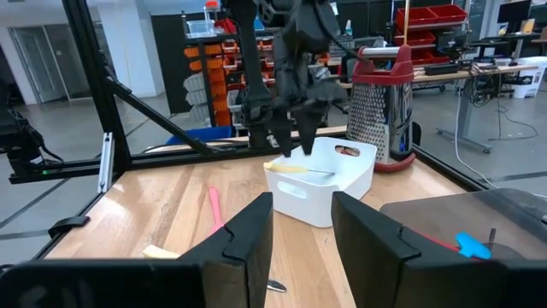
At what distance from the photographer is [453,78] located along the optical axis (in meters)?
2.286

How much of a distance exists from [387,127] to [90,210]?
62.5 centimetres

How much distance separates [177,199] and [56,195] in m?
2.605

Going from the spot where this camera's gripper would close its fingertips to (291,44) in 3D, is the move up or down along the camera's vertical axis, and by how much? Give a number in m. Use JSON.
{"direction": "up", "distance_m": 0.184}

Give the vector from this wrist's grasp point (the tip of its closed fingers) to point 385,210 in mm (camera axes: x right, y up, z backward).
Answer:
(125, -48, -226)

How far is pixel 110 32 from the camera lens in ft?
14.598

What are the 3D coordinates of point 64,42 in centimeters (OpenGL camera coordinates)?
(-353.5, 190.3, -458.6)

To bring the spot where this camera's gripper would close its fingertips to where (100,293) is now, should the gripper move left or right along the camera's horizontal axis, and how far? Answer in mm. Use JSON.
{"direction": "left", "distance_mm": 33}

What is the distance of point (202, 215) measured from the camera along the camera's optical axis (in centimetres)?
50.2

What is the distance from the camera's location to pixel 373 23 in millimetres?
3882

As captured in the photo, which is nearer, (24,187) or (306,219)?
(306,219)

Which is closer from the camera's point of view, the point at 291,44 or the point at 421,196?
the point at 291,44

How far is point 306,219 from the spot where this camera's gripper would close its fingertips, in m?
0.354

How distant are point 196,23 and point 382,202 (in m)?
2.426

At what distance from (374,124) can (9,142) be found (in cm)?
84.1

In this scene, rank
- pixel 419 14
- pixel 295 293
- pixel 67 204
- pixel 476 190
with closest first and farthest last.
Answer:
pixel 295 293 → pixel 476 190 → pixel 67 204 → pixel 419 14

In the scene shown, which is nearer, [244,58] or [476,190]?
[476,190]

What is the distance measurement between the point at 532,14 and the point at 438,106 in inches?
60.39

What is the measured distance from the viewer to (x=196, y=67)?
241.9cm

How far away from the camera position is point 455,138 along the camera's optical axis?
280.0cm

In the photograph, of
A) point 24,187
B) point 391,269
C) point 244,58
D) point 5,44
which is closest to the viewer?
point 391,269

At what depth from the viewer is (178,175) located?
0.670 m

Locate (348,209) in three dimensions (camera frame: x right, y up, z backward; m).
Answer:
(0.023, -0.017, -0.087)

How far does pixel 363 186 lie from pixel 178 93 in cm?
388.5

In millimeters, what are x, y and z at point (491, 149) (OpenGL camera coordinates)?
(2097, 61, -2637)

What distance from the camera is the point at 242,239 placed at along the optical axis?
6.6 cm

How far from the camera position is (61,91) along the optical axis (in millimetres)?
4746
